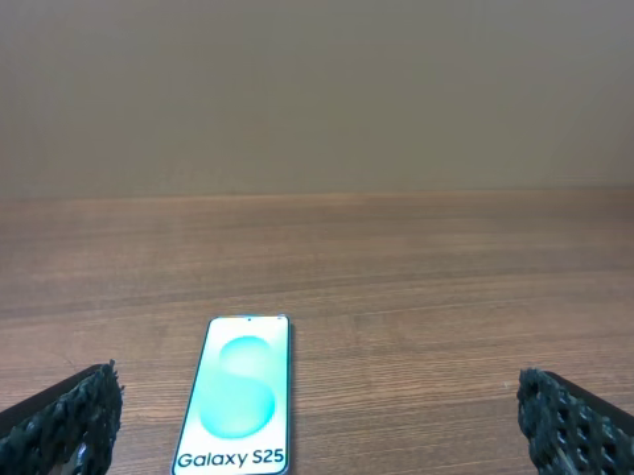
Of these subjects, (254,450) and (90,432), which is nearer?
(90,432)

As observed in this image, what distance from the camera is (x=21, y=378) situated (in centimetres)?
32.1

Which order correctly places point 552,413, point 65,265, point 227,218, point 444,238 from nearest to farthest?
point 552,413 < point 65,265 < point 444,238 < point 227,218

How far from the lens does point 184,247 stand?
1.622 feet

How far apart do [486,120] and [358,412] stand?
1.553ft

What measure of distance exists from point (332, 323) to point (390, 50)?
1.196 feet

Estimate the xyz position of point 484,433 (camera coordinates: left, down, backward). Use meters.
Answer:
(-0.112, 0.132, -0.282)

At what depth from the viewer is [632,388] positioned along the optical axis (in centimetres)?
31.5

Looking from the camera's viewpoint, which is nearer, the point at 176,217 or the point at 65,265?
the point at 65,265

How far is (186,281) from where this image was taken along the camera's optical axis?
0.434 m

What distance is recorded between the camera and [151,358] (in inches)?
13.42

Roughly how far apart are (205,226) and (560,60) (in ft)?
1.727

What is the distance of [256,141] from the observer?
1.917 ft

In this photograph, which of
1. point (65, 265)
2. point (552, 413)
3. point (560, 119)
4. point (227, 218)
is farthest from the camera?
point (560, 119)

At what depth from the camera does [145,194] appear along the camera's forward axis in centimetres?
60.4

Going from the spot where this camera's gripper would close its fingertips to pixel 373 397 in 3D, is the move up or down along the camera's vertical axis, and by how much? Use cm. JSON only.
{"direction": "down", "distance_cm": 8.2}

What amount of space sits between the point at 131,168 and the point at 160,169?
0.038 meters

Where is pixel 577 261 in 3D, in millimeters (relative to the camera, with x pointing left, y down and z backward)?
(-295, 28, -473)

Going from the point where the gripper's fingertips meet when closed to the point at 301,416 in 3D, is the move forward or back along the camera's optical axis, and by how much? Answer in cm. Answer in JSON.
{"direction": "forward", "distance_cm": 19.9}

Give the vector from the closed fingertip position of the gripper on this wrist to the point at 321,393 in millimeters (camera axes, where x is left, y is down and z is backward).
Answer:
(-2, 80, -216)

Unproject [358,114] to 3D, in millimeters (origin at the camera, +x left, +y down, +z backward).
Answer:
(-57, -167, -580)

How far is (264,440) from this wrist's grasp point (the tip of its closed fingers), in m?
0.204

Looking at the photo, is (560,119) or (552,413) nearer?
(552,413)

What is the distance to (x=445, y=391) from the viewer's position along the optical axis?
1.027ft

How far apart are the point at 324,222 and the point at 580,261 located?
303mm

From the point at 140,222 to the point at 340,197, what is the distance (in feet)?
0.888

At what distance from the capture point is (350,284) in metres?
0.433
